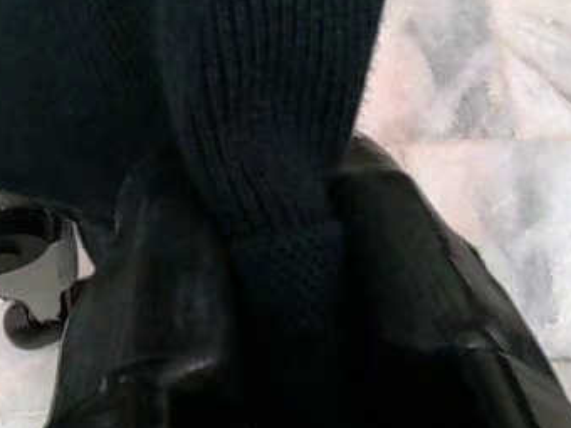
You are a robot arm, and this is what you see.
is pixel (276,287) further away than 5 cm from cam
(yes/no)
yes
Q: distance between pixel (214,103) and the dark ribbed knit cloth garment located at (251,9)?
1.0 cm
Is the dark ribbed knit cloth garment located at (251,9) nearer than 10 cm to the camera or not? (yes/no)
yes
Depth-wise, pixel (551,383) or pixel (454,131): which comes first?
Closer: pixel (551,383)
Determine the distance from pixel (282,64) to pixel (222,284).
About 2.1 cm apart.
